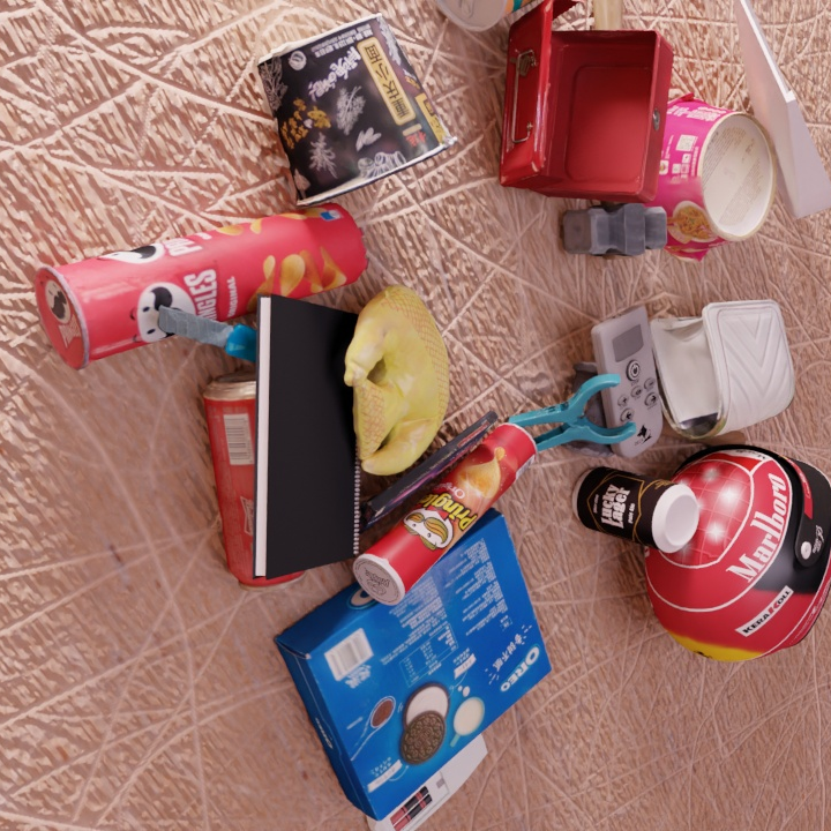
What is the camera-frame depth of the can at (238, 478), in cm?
84.0
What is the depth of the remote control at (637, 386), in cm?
108.8
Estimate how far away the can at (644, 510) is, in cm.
112.0
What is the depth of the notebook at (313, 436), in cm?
83.4
